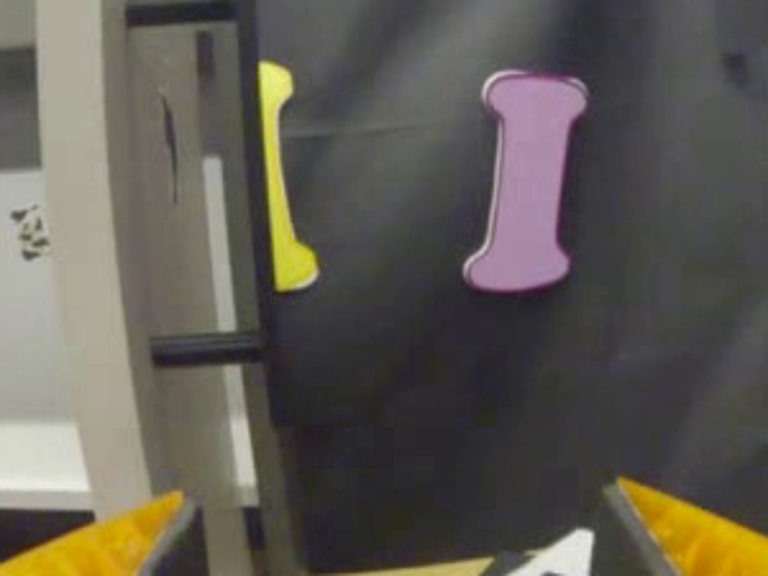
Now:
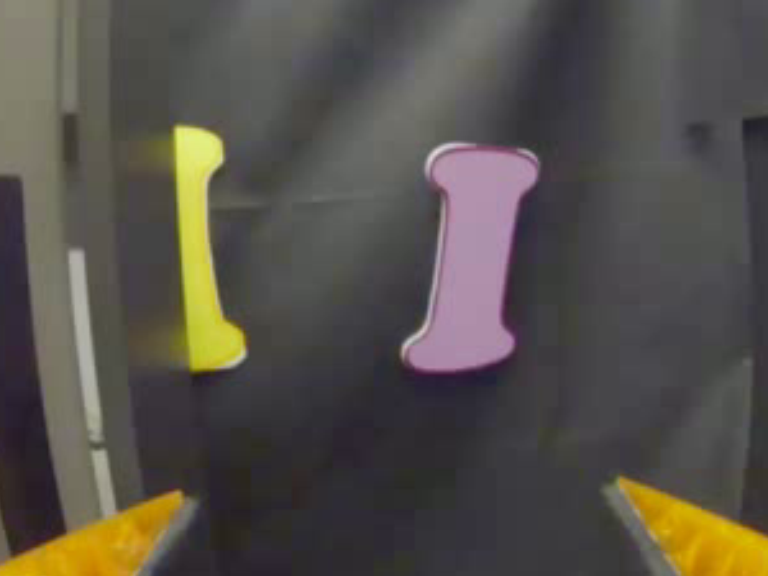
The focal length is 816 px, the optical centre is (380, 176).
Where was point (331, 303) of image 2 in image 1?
[397, 225]
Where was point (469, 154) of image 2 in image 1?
[522, 82]
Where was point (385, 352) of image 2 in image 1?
[449, 271]
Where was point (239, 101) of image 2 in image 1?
[304, 38]
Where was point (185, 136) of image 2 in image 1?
[263, 69]
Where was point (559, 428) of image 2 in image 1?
[615, 346]
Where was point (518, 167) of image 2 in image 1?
[567, 94]
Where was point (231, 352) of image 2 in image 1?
[305, 272]
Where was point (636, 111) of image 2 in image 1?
[676, 44]
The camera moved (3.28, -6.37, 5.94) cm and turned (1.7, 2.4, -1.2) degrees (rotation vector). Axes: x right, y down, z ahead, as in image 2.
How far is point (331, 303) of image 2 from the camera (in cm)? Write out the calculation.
Match in image 1: (397, 225)
Lens distortion: too large to triangulate
Depth ≈ 88.7 cm
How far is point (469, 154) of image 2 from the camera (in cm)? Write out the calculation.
Match in image 1: (522, 82)
Lens distortion: too large to triangulate
Depth ≈ 90.9 cm
